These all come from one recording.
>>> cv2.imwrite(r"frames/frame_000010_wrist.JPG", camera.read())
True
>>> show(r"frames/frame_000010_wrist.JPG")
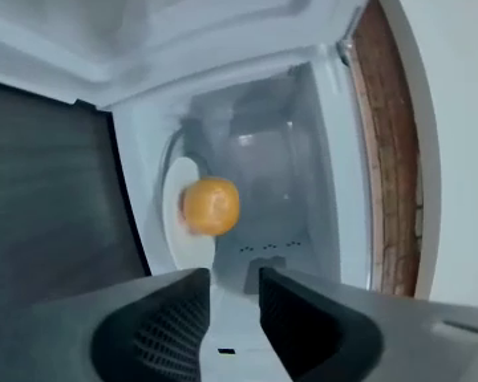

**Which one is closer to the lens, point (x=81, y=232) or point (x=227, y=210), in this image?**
Point (x=81, y=232)

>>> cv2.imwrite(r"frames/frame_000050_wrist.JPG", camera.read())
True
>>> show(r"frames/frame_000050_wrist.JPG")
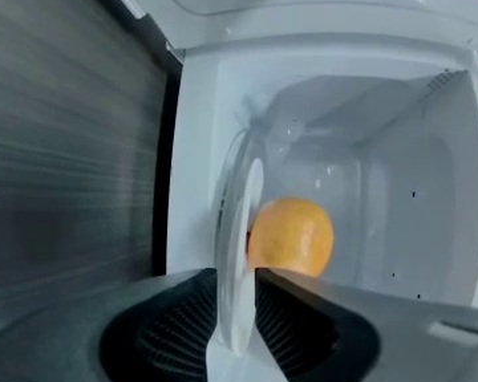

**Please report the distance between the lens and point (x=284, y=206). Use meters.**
0.129 m

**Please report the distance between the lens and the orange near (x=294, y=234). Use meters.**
0.125 m

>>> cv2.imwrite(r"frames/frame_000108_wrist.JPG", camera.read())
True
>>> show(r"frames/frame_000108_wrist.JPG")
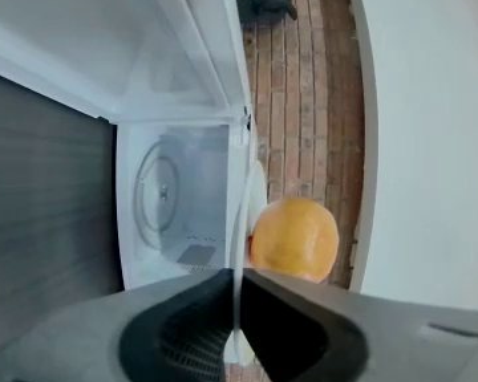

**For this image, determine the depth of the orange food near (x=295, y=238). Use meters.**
0.127 m

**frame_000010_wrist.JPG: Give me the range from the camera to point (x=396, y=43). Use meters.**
0.463 m

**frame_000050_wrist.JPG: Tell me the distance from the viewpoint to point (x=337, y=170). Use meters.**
0.331 m

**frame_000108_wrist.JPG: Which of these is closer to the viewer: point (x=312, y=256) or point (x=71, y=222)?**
Point (x=312, y=256)

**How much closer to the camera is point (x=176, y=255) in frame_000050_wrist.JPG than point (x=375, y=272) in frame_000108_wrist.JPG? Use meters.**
0.520 m

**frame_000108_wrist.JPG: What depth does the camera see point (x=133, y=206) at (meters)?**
0.344 m

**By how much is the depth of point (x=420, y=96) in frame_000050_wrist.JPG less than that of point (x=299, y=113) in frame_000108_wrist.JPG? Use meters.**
0.606 m

